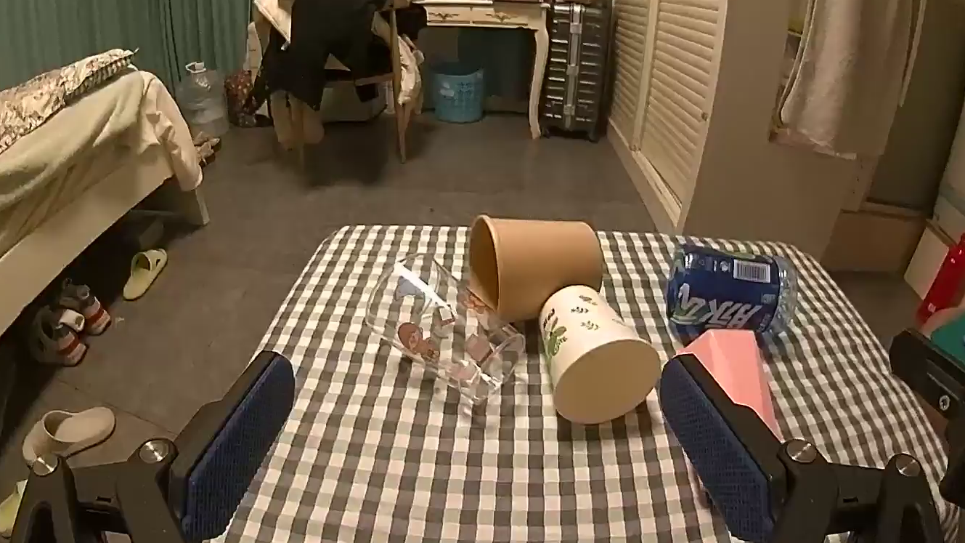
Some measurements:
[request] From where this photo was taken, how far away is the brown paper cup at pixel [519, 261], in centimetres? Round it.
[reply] Approx. 31 cm
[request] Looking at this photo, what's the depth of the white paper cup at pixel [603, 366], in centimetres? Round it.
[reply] Approx. 25 cm
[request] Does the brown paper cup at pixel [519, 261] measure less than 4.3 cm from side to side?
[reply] No
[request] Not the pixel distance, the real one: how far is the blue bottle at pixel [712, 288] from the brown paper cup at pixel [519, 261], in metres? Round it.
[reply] Approx. 0.16 m
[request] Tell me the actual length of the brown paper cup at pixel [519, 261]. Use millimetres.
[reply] Approx. 110 mm
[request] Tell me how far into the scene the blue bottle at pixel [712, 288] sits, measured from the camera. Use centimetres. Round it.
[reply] Approx. 31 cm
